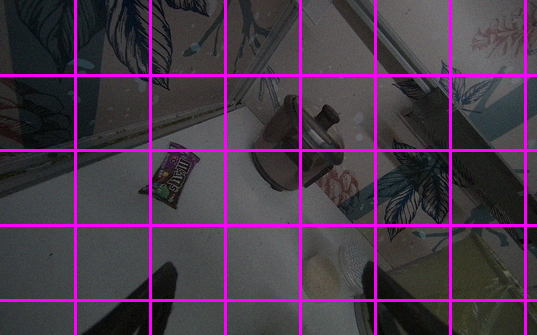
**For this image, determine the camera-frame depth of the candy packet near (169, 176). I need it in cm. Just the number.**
32.5

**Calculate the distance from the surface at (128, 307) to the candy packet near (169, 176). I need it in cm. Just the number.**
28.5

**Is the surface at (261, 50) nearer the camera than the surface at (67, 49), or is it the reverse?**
surface at (67, 49)

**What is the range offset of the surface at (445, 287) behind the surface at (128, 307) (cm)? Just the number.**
26.7

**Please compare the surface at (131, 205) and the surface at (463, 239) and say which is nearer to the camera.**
surface at (131, 205)

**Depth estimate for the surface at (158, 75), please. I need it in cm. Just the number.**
36.0

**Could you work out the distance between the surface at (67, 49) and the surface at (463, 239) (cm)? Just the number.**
69.8

